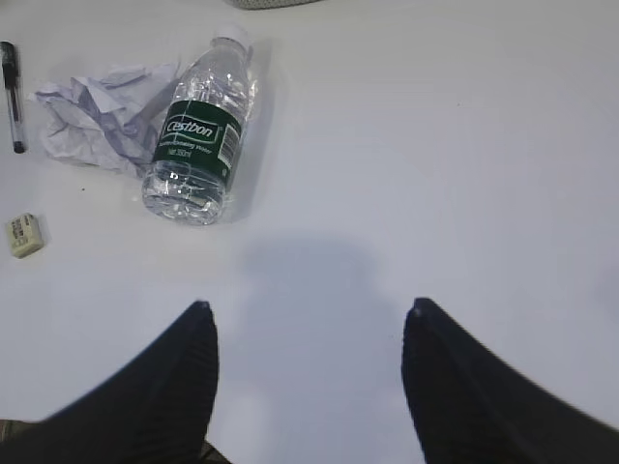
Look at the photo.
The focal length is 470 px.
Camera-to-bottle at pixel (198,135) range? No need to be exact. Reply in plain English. Judging by eye, the bottle at pixel (198,135) is 0.35 metres from the camera.
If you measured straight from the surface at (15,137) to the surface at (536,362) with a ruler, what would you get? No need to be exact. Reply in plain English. A string stretched from the surface at (15,137) to the surface at (536,362) would measure 0.48 metres.
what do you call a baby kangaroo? A joey
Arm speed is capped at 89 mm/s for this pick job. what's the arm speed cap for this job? 89 mm/s
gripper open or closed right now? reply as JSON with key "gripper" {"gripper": "open"}
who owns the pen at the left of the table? I can't tell who owns the pen from a photo.
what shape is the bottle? It's roughly a cylinder that narrows to a neck at the cap end.
